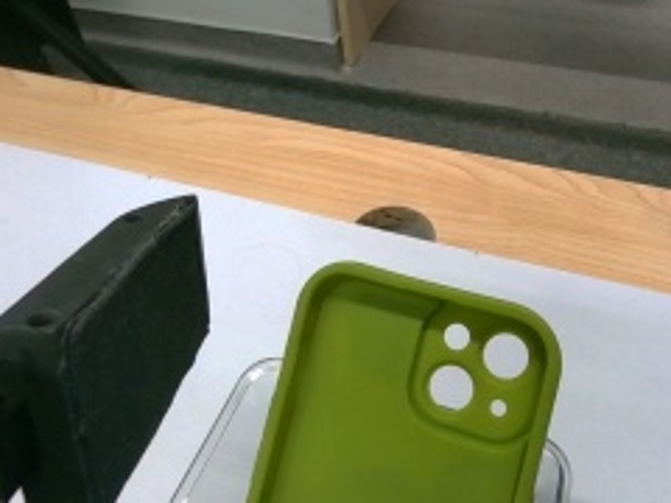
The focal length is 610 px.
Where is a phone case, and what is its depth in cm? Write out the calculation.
Position in the image: (403, 434)
Opposite edges: (276, 387), (541, 445)
Apparent size = √((541 − 276)² + (445 − 387)²) = 271 px
Real size ≈ 7.5 cm
Depth = focal length × real size ÷ apparent size = 610 × 7.5 ÷ 271 = 16.9 cm
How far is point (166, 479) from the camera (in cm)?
23.6
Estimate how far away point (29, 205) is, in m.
0.350
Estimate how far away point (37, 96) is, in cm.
46.8
